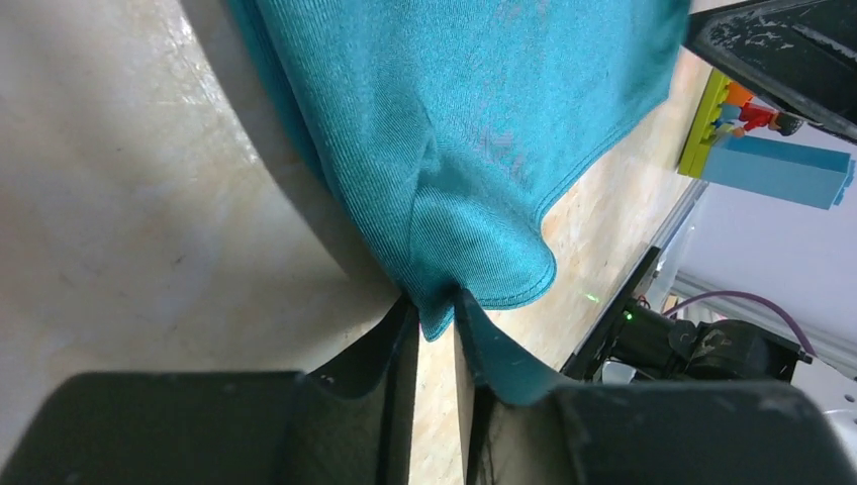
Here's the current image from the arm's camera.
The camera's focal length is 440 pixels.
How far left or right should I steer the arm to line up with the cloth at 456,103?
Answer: Right: 0.6 cm
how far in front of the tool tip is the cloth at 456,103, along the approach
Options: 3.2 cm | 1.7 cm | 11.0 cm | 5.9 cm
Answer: 3.2 cm
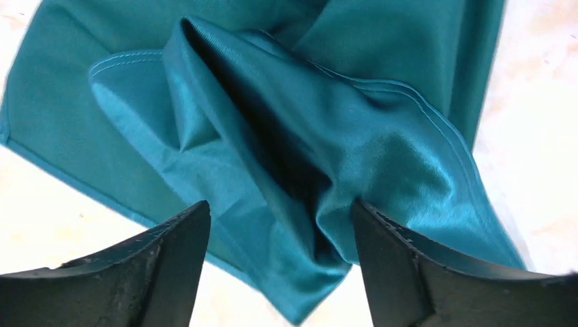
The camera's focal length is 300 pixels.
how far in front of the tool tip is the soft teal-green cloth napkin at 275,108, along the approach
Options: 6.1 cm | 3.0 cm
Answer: 3.0 cm
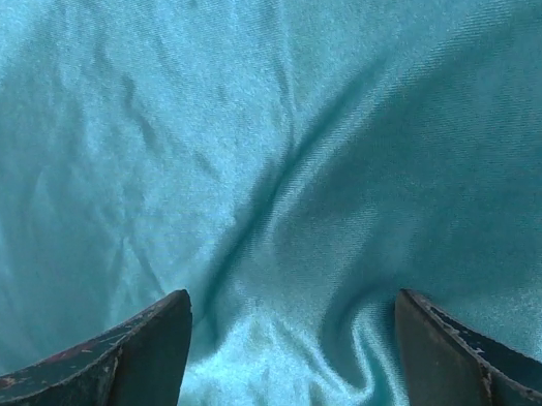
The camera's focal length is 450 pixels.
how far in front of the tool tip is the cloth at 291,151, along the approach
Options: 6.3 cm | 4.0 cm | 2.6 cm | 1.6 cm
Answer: 4.0 cm
